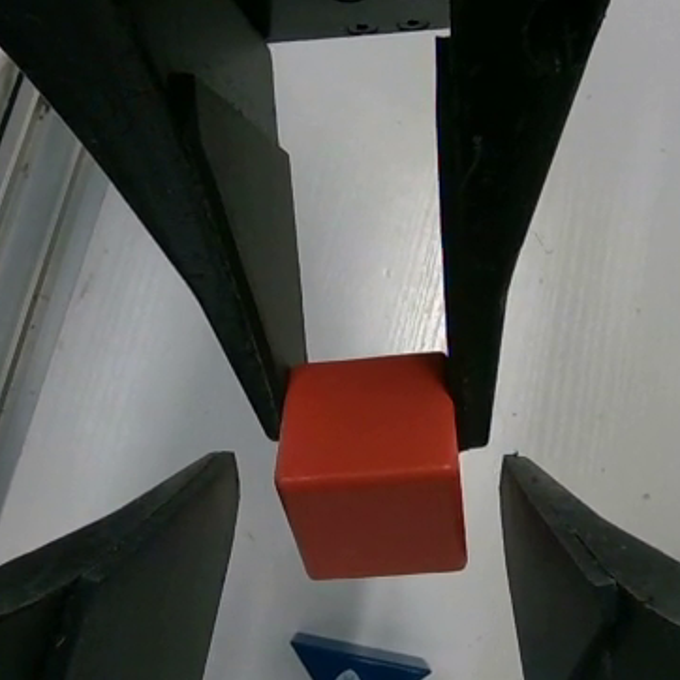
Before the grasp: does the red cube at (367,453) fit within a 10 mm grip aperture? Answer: no
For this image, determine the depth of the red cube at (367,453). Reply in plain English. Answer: The red cube at (367,453) is at a depth of 120 mm.
